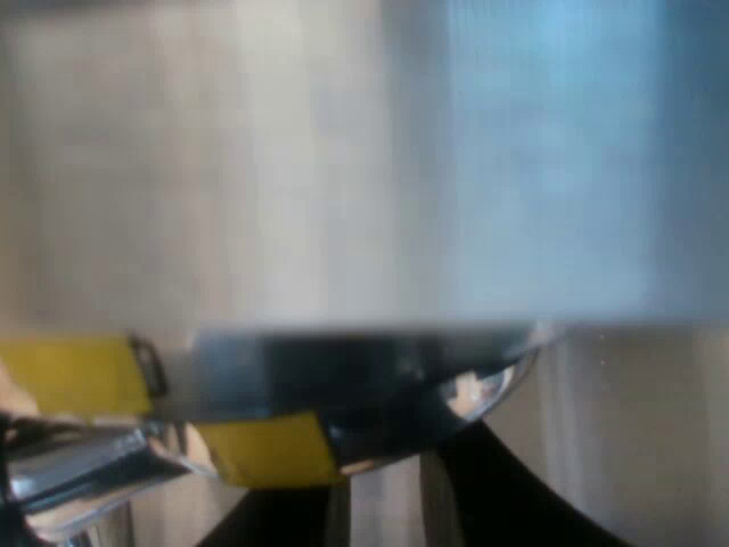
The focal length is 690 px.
pixel (271, 479) depth value ... 0.09 metres.
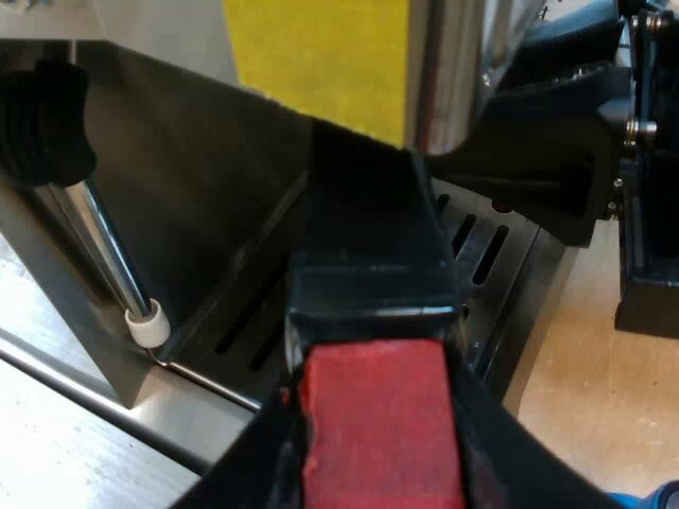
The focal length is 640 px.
the slotted drip tray at (477, 240) depth value ... 0.29 metres.
